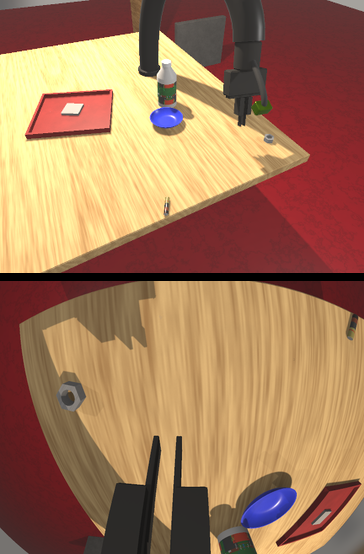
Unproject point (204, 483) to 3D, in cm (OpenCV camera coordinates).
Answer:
(2.9, 8.5, 21.1)

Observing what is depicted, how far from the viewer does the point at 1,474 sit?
1.112 metres

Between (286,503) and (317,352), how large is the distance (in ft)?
0.805

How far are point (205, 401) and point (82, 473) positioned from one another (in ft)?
0.583

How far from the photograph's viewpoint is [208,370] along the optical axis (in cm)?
15.6

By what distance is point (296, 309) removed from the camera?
134 millimetres

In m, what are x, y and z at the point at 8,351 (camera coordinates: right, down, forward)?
(-1.232, -0.469, 0.713)

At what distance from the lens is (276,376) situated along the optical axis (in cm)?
16.3

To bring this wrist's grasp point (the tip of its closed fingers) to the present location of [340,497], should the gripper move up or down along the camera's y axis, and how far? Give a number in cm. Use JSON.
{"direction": "down", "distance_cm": 21.4}

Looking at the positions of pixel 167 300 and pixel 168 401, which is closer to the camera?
pixel 167 300

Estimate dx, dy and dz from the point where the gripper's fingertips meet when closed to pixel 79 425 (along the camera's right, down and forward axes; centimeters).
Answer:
(-10.5, -0.6, 6.7)

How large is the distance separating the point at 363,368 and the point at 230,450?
27.4cm

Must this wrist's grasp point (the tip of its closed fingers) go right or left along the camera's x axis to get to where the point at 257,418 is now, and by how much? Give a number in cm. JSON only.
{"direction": "right", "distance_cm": 9.2}

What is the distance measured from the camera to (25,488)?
1.189 m

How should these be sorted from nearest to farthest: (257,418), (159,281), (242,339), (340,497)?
(159,281), (242,339), (257,418), (340,497)

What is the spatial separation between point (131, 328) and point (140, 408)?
0.254 feet

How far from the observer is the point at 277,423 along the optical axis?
0.185 meters

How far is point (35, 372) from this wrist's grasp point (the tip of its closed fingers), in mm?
170

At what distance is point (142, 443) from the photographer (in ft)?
0.591

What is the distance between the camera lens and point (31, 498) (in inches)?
49.36

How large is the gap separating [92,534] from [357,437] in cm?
232.0

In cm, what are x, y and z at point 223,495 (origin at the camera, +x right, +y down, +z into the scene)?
(5.9, 11.1, 22.4)

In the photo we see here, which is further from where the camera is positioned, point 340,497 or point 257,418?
point 340,497

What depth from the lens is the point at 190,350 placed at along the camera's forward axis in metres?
0.147

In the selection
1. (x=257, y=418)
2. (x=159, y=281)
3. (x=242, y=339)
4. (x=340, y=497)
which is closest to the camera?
(x=159, y=281)

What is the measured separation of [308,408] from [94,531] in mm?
2164
